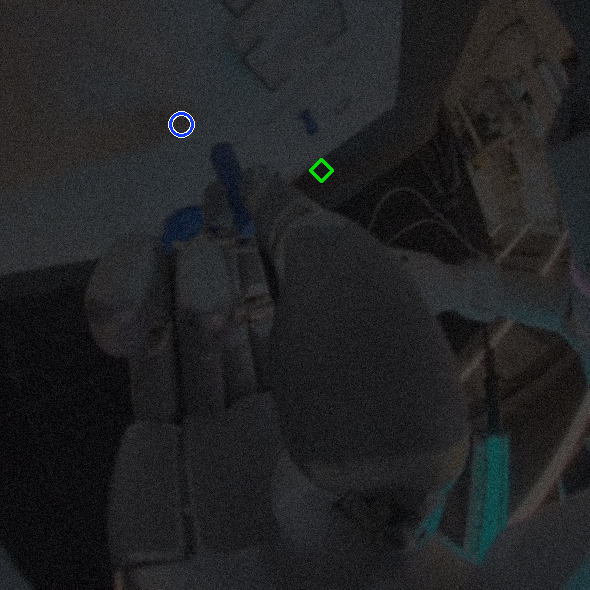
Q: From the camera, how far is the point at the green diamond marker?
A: ~37.1 centimeters
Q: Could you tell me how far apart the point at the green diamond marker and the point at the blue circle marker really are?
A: ~28.6 centimeters
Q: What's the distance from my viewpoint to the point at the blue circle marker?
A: ~13.3 centimeters
